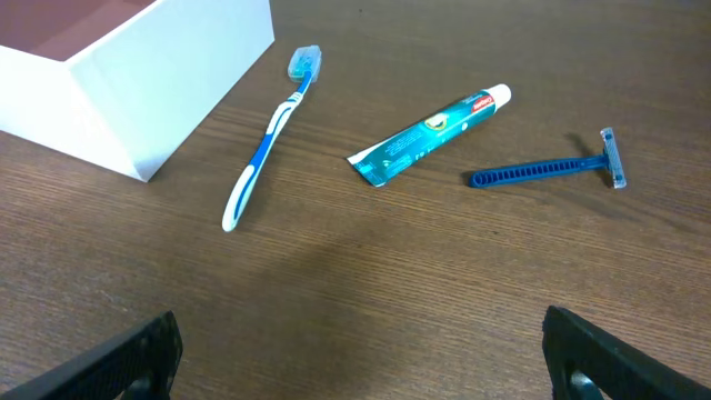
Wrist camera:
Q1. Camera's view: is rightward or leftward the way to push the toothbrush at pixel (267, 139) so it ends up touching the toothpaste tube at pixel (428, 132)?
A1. Rightward

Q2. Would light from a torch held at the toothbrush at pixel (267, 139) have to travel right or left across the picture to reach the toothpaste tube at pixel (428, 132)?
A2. Right

